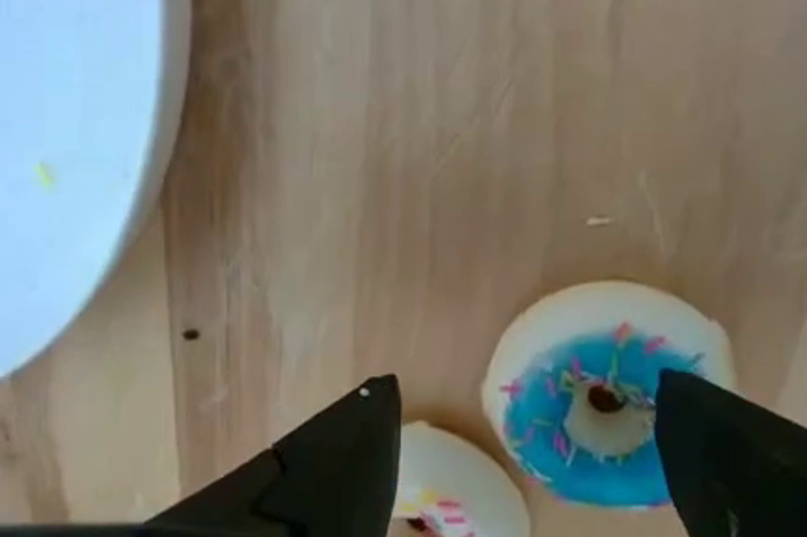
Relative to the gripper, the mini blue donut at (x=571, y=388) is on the right.
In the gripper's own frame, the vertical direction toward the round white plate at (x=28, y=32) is up.
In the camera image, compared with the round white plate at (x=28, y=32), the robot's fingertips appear lower.
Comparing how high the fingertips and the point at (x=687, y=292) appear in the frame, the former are lower.
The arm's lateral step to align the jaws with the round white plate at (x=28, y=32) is 10 centimeters left.
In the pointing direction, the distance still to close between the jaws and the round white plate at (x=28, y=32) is 4 centimeters.
